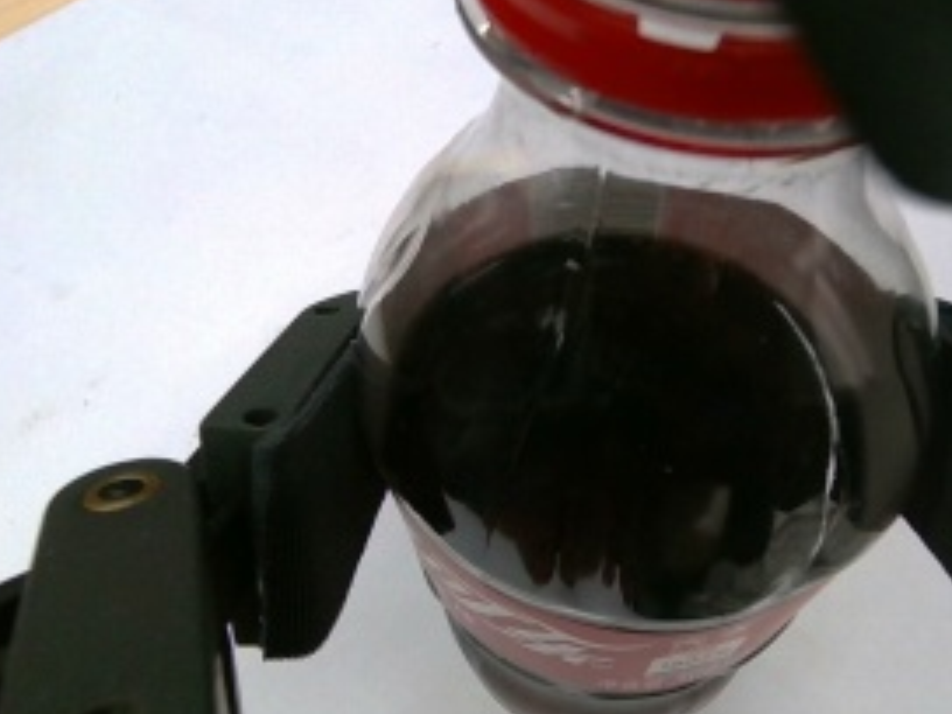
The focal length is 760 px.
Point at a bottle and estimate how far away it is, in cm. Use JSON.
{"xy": [649, 306], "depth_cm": 7.0}
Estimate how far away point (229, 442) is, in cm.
7.3
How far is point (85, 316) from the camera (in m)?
0.260
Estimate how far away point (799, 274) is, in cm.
7.1
